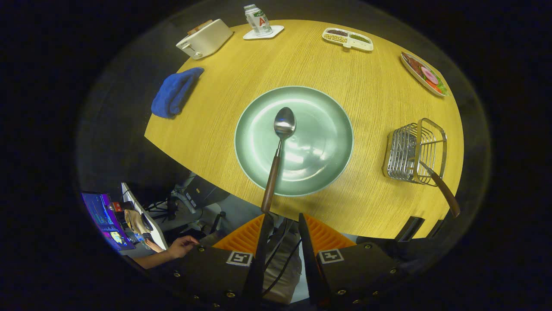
Find a plate and give the pixel.
Answer:
(x=323, y=129)
Where in the image do you see the table, and how far from the camera (in mm)?
Answer:
(x=371, y=90), 223 mm
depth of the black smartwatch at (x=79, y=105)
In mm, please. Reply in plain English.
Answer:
The camera can't see the black smartwatch from here.
